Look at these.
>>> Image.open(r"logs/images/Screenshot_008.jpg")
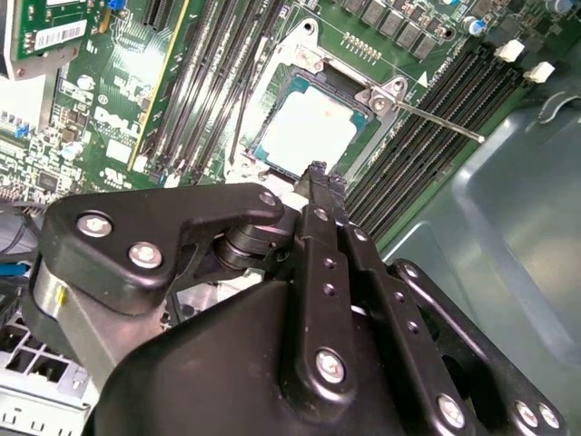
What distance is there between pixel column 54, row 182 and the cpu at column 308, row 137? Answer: Pixel column 54, row 182 and the cpu at column 308, row 137 are 0.169 meters apart.
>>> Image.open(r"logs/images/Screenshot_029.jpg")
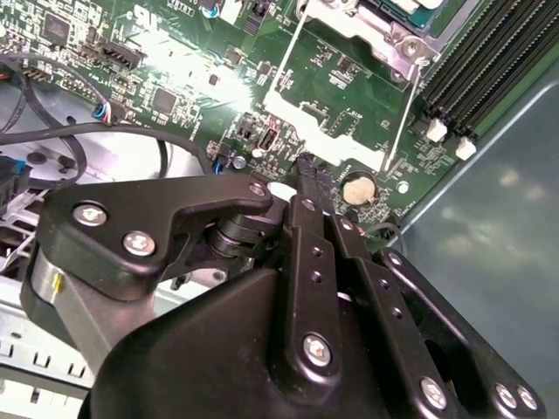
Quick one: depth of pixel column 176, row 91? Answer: Pixel column 176, row 91 sits 0.184 meters from the camera.
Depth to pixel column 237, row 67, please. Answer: Relative to the camera, pixel column 237, row 67 sits at a depth of 0.176 meters.
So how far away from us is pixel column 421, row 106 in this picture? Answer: In this image, the depth of pixel column 421, row 106 is roughly 0.176 meters.
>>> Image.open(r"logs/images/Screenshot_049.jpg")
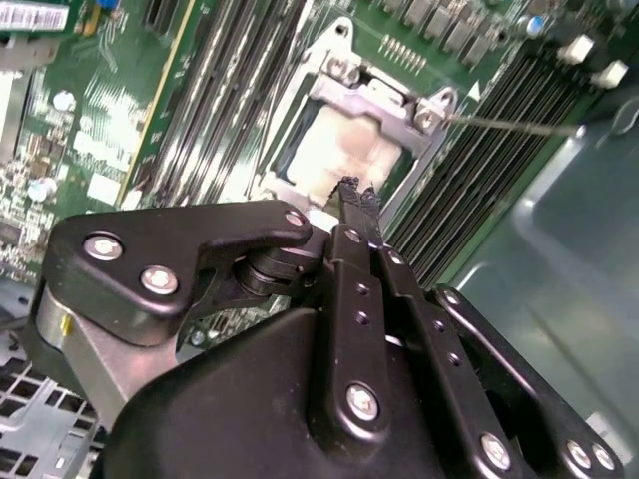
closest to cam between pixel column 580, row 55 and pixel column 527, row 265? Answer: Of pixel column 580, row 55 and pixel column 527, row 265, the shallower in depth is pixel column 580, row 55.
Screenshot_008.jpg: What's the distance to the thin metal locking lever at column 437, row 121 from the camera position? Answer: The camera depth at the thin metal locking lever at column 437, row 121 is 0.154 meters.
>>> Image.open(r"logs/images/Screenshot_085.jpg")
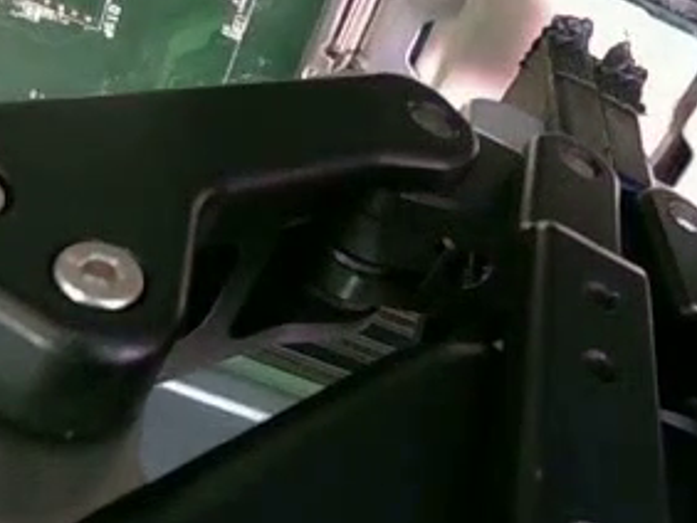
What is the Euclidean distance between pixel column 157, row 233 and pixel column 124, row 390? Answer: Measured point to point, pixel column 157, row 233 and pixel column 124, row 390 are 0.013 meters apart.
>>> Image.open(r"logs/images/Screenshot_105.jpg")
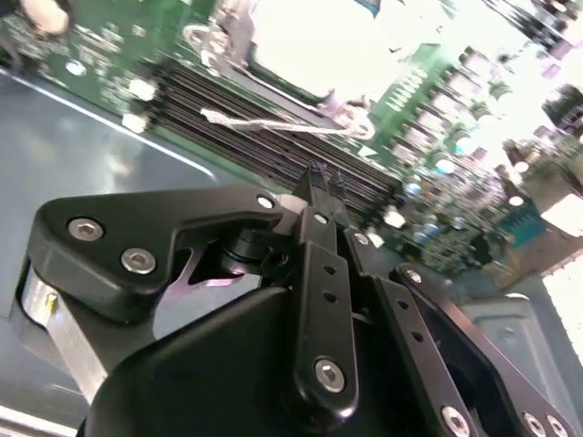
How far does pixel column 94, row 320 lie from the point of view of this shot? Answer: The distance between the lens and pixel column 94, row 320 is 0.067 meters.
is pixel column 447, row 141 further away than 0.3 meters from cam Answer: No
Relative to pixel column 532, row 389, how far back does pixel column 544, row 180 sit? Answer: The difference in camera distance, pixel column 544, row 180 minus pixel column 532, row 389, is 0.104 meters.
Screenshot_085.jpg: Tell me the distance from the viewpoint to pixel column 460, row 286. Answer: The camera sees pixel column 460, row 286 at a depth of 0.110 meters.
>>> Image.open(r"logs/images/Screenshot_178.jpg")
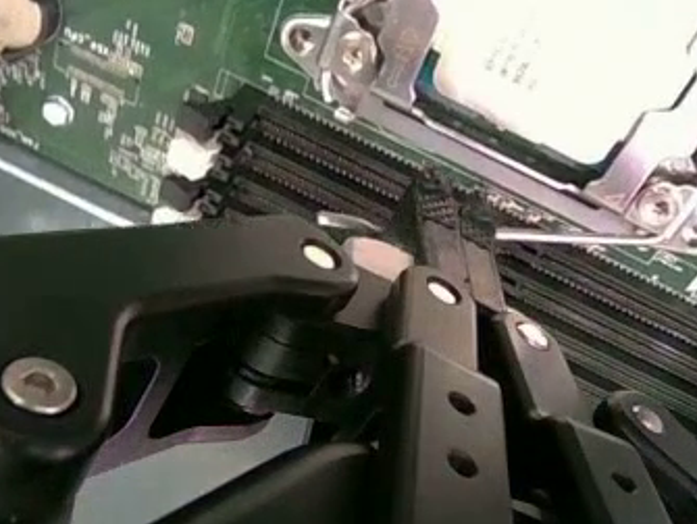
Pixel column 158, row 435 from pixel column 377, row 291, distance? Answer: The vector from pixel column 158, row 435 to pixel column 377, row 291 has a length of 0.038 meters.
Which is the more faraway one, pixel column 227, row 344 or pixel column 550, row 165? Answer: In terms of distance to the camera, between pixel column 227, row 344 and pixel column 550, row 165 the larger belongs to pixel column 550, row 165.
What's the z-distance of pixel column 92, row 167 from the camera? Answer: The distance between the lens and pixel column 92, row 167 is 0.216 meters.
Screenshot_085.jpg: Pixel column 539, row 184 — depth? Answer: Pixel column 539, row 184 sits 0.110 meters from the camera.
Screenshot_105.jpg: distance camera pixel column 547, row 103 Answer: The range from the camera to pixel column 547, row 103 is 0.172 meters.
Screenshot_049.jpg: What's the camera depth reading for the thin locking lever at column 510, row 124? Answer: The picture puts the thin locking lever at column 510, row 124 at a depth of 0.184 meters.
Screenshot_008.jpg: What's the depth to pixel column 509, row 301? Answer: Pixel column 509, row 301 sits 0.154 meters from the camera.
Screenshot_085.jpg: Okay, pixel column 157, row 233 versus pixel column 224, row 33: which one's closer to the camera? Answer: Depth-wise, of pixel column 157, row 233 and pixel column 224, row 33, the nearer is pixel column 157, row 233.
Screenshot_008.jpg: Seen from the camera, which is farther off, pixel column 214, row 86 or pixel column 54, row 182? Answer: Comparing pixel column 214, row 86 with pixel column 54, row 182, the object at greater depth is pixel column 54, row 182.
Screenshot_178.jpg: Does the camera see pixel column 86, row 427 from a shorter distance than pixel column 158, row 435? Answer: Yes
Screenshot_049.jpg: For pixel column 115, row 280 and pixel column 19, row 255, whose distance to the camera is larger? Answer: Comparing how far pixel column 115, row 280 and pixel column 19, row 255 are from the camera, the farther is pixel column 19, row 255.
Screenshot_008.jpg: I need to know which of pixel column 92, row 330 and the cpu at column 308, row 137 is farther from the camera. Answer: Comparing the cpu at column 308, row 137 and pixel column 92, row 330, the more distant object is the cpu at column 308, row 137.
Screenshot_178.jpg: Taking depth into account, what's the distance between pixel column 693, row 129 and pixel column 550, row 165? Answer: Going straight from pixel column 693, row 129 to pixel column 550, row 165 covers 0.029 meters.
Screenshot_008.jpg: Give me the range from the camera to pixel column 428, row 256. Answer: From the lens, pixel column 428, row 256 is about 0.213 meters away.
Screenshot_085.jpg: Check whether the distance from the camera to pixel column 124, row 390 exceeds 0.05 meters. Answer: Yes
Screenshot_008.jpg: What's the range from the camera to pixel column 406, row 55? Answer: The estimated depth of pixel column 406, row 55 from the camera is 0.183 meters.
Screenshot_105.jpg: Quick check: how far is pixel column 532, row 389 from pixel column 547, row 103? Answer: Taking depth into account, pixel column 532, row 389 and pixel column 547, row 103 are 0.141 meters apart.
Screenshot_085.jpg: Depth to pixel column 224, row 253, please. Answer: The range from the camera to pixel column 224, row 253 is 0.096 meters.
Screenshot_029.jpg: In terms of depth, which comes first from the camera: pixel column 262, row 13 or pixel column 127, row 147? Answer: Of pixel column 127, row 147 and pixel column 262, row 13, the one nearer the lens is pixel column 262, row 13.
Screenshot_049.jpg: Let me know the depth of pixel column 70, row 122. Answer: Pixel column 70, row 122 appears at a camera distance of 0.177 meters.
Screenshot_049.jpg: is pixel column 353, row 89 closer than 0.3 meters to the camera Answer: Yes
